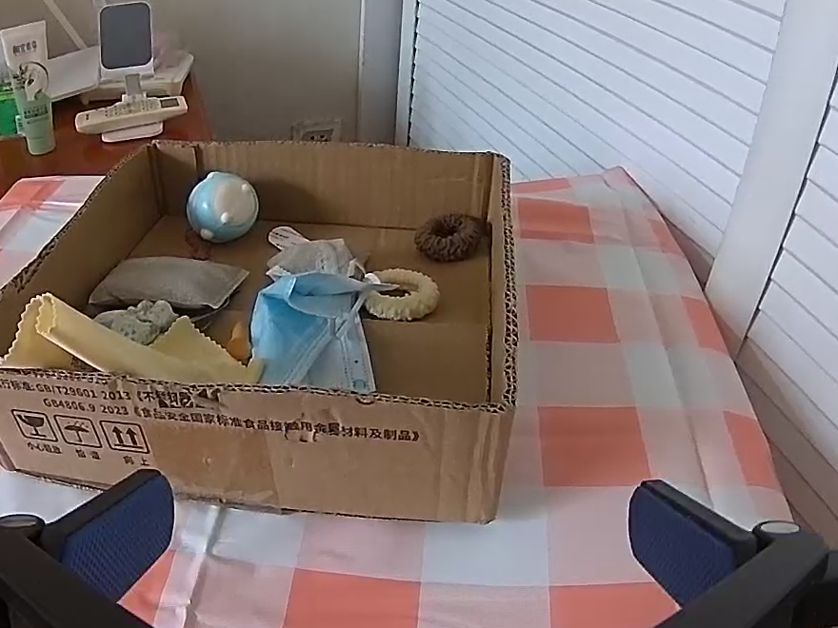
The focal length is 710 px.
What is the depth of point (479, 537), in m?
0.307
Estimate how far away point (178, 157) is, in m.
0.467
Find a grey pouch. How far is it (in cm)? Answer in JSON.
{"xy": [167, 284], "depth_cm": 38.2}
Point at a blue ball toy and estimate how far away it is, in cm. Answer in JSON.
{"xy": [221, 206], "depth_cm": 43.7}
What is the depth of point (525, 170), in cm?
79.4
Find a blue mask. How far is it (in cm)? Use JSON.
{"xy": [304, 330], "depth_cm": 36.4}
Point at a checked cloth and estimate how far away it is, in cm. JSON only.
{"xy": [579, 425], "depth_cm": 36.3}
